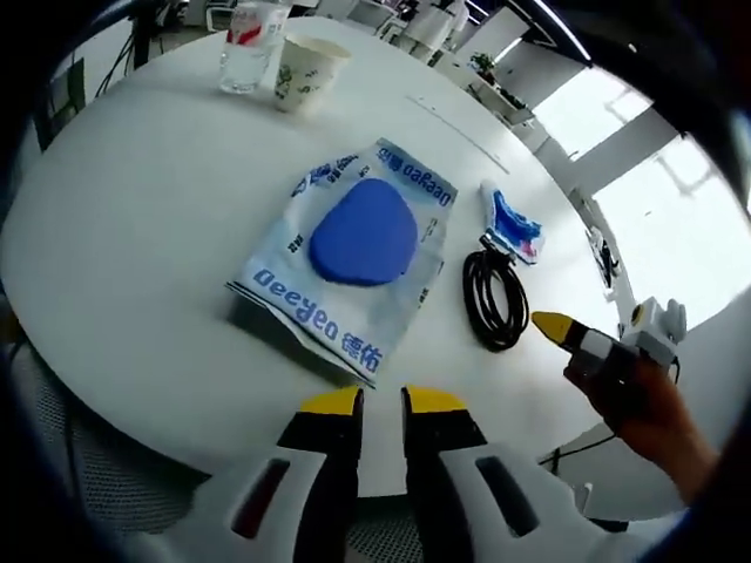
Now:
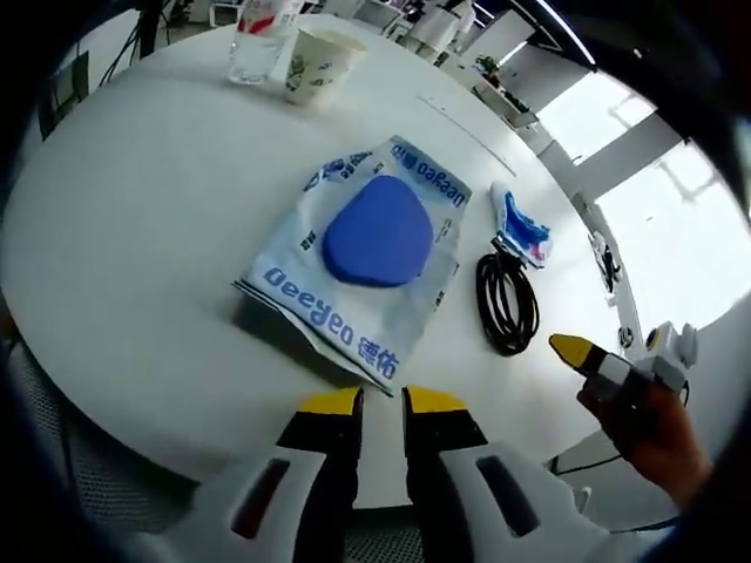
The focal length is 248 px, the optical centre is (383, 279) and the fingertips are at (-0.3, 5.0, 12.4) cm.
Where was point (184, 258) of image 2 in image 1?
[180, 262]
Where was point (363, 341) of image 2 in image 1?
[347, 337]
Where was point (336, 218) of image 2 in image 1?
[322, 222]
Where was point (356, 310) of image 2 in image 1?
[342, 307]
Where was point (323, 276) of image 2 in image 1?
[310, 276]
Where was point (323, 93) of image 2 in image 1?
[310, 100]
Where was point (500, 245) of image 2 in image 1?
[488, 243]
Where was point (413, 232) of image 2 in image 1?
[398, 233]
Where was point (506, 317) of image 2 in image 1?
[492, 312]
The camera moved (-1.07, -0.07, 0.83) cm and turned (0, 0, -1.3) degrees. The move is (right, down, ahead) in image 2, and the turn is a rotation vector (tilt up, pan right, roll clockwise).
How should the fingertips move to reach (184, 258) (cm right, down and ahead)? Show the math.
Same point in image 1: (180, 262)
Lens distortion: too large to triangulate
Depth ≈ 10.7 cm
Right of the camera ≈ -11.3 cm
Down from the camera ≈ -1.2 cm
Offset = (right, down, depth) - fingertips = (-11.3, -1.2, 10.7) - (-0.3, 5.0, 12.4) = (-11.0, -6.2, -1.7) cm
Would closing now pinch that exact spot? no
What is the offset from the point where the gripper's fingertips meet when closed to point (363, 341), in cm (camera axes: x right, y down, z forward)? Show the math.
Same point in image 1: (347, 337)
Lens distortion: small
Corrected for the turn = (347, 337) rotated by (0, 0, 1.3) degrees = (346, 336)
Parallax in x = 346 - 363 = -17 px
Pixels from centre = 346 - 383 = -37 px
Depth = (focal length × move right - pixels from centre × move ahead) / parallax = (248 × (-1.07) - (-37) × 0.83) / (-17) = (-265.36 - (-30.71)) / (-17) = -234.65 / (-17) = 13.8 cm
Right of the camera ≈ -1.1 cm
Down from the camera ≈ 3.6 cm
Offset = (right, down, depth) - fingertips = (-1.1, 3.6, 13.8) - (-0.3, 5.0, 12.4) = (-0.8, -1.4, 1.4) cm
Would closing now pinch that exact spot? maybe
